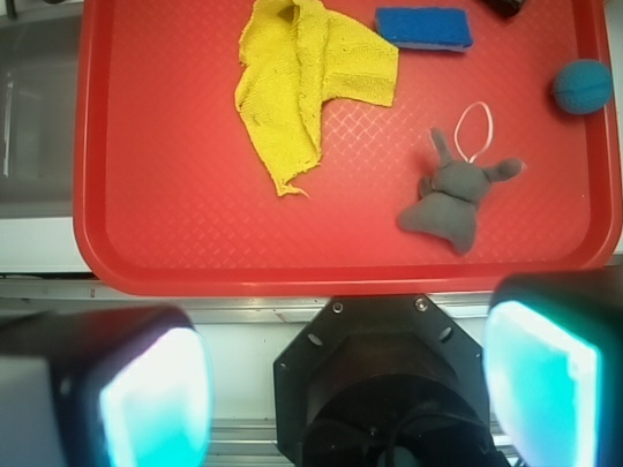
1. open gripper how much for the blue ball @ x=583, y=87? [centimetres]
To fit around the blue ball @ x=583, y=87, the fingers should spread 4.0 centimetres.
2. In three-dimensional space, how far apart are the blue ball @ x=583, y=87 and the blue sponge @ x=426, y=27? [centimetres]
The segment joining the blue ball @ x=583, y=87 and the blue sponge @ x=426, y=27 has a length of 12.1 centimetres.
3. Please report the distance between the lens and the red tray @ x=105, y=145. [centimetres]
The red tray @ x=105, y=145 lies at roughly 28.7 centimetres from the camera.
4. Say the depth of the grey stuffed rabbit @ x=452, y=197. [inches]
The range from the camera to the grey stuffed rabbit @ x=452, y=197 is 10.1 inches.
